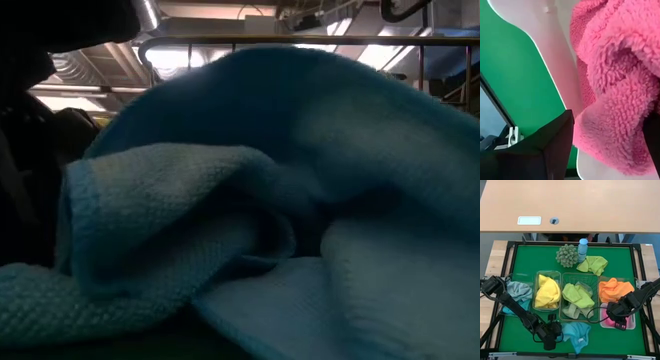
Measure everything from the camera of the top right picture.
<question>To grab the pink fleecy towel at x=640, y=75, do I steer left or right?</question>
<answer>Right!</answer>
